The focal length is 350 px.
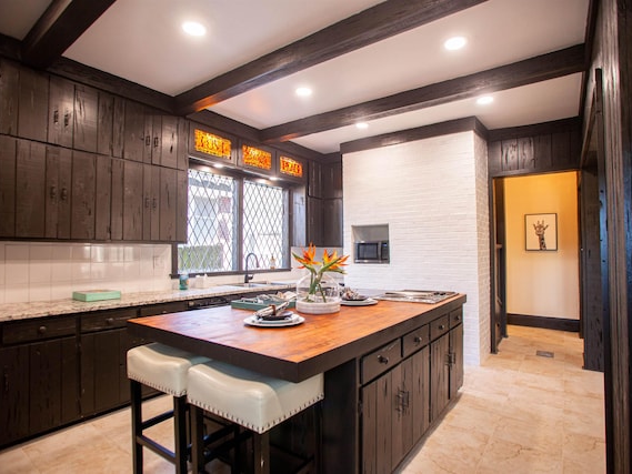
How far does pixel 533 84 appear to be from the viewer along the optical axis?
3338 mm

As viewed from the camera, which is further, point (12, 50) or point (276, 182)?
point (276, 182)

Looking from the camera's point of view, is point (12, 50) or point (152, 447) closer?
point (152, 447)

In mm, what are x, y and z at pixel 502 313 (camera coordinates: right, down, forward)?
(2769, 1137, 5229)

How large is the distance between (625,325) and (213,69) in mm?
3194

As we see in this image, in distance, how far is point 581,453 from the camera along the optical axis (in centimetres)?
231

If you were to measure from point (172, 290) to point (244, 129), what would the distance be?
2.13 meters

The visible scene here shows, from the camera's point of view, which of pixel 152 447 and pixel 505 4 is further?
pixel 505 4

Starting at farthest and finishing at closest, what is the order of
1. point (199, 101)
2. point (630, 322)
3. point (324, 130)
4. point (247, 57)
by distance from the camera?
point (324, 130), point (199, 101), point (247, 57), point (630, 322)

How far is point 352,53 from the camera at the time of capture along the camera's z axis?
2815 millimetres

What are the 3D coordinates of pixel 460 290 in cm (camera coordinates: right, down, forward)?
(169, 63, 413)

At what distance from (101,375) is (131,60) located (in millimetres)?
2539

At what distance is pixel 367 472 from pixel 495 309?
3702 mm

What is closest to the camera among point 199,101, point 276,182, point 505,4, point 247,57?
point 505,4

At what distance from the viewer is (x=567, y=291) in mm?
5598

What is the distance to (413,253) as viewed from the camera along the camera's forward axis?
450cm

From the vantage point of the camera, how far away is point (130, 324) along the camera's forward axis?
2.01 meters

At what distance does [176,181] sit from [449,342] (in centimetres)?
300

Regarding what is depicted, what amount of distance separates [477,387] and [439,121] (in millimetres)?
3003

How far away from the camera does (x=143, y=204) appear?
11.0ft

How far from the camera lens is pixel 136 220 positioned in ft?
10.8

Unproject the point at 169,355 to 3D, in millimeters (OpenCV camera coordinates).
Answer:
(-753, 609, 1802)

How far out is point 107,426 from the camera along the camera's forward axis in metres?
2.61
